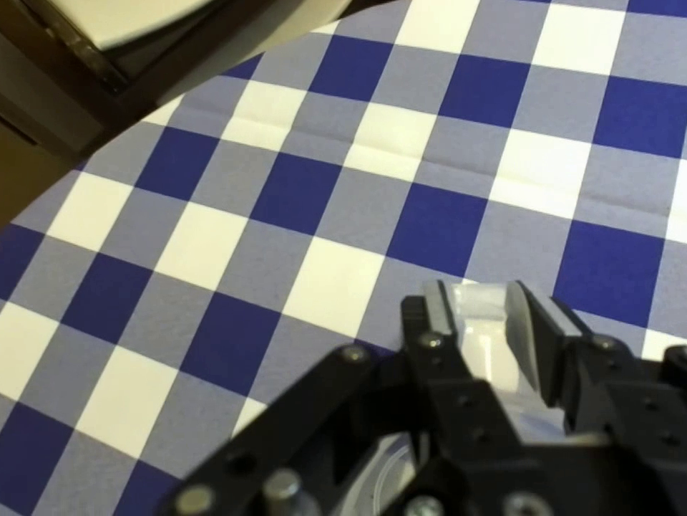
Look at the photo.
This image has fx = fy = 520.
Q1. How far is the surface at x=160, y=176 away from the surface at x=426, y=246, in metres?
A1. 0.173

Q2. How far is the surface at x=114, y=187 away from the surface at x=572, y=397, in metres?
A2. 0.305

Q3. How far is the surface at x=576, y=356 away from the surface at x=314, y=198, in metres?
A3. 0.200

